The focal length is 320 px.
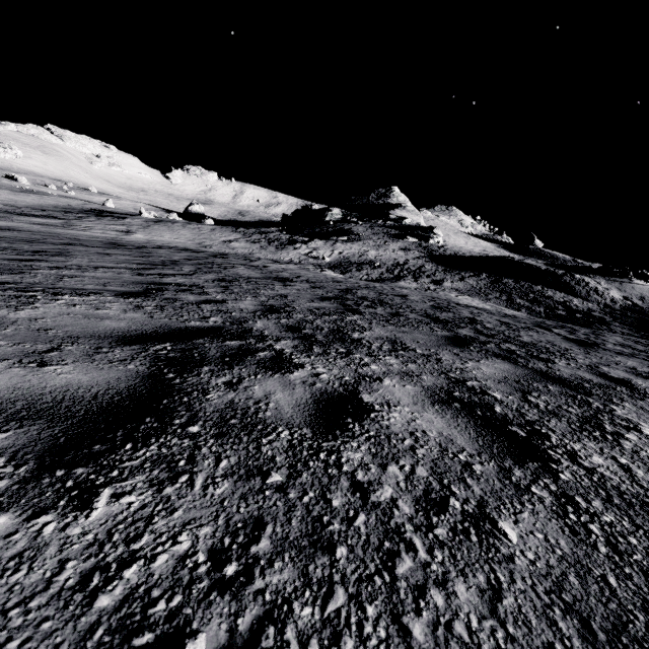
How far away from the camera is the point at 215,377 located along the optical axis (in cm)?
224

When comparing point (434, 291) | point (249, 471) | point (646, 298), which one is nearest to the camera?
point (249, 471)

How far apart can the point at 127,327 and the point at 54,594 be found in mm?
2748

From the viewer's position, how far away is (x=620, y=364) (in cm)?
527

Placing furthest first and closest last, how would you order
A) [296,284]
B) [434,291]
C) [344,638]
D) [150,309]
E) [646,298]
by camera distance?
[646,298], [434,291], [296,284], [150,309], [344,638]

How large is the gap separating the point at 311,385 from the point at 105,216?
3903 centimetres

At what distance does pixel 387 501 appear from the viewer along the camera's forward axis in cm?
126

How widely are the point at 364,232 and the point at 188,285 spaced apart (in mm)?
47353

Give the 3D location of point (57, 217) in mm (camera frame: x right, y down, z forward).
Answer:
(-22735, -9102, 27609)

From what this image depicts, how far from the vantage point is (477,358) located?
4.16 metres

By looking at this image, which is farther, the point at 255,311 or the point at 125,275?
the point at 125,275

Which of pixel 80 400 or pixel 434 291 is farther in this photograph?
pixel 434 291

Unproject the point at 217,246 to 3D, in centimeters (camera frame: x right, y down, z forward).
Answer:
(-914, -663, 2773)

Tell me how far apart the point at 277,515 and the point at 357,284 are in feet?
48.1

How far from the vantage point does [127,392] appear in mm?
1793

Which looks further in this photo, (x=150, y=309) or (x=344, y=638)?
(x=150, y=309)

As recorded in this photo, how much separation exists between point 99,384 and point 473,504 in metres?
1.97

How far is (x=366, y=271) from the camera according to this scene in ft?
90.1

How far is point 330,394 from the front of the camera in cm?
222

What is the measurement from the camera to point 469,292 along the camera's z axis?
2402 cm

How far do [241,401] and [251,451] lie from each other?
53cm

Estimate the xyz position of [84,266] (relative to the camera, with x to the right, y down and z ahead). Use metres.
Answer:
(-5.54, -1.35, 7.50)

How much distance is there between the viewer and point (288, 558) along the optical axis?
96cm
